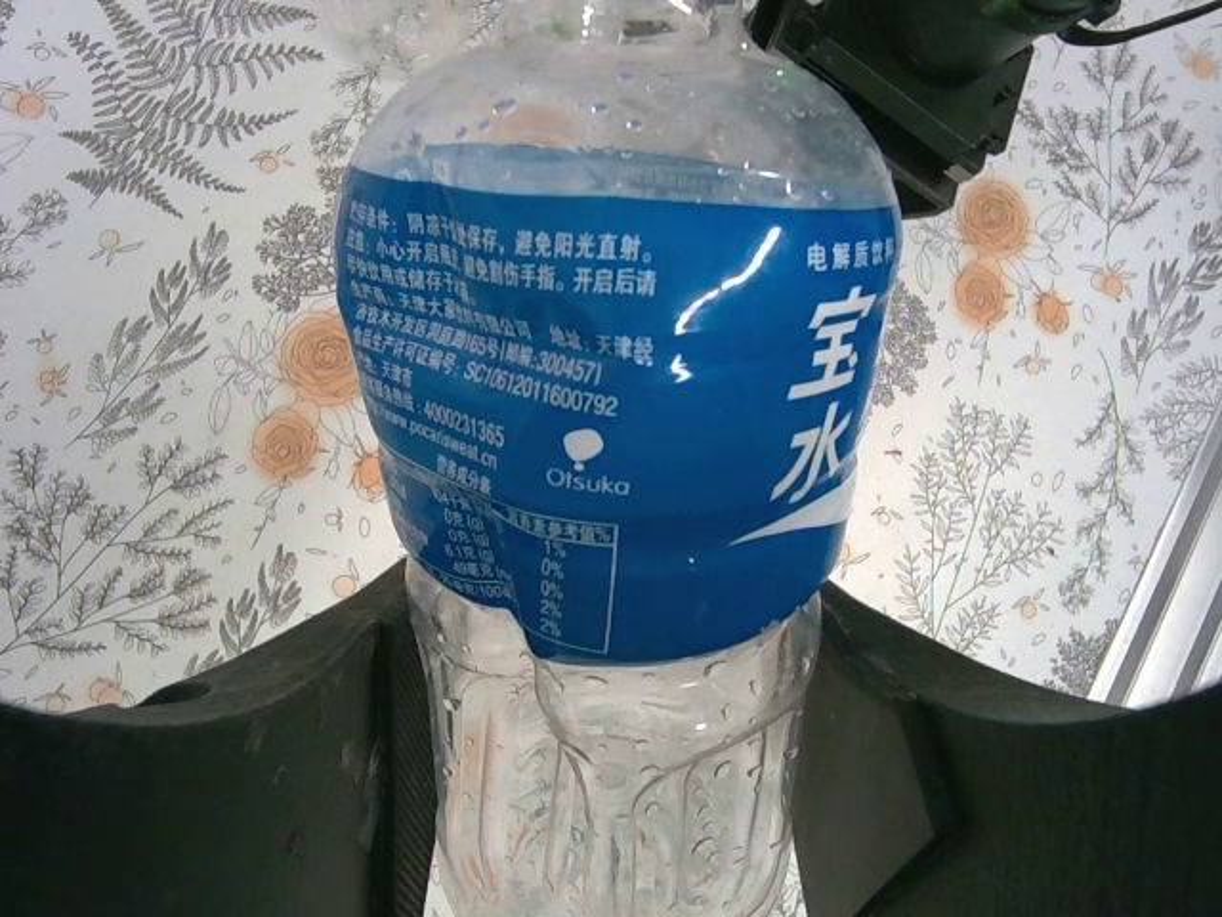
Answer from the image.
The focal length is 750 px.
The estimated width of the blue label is 53 mm.
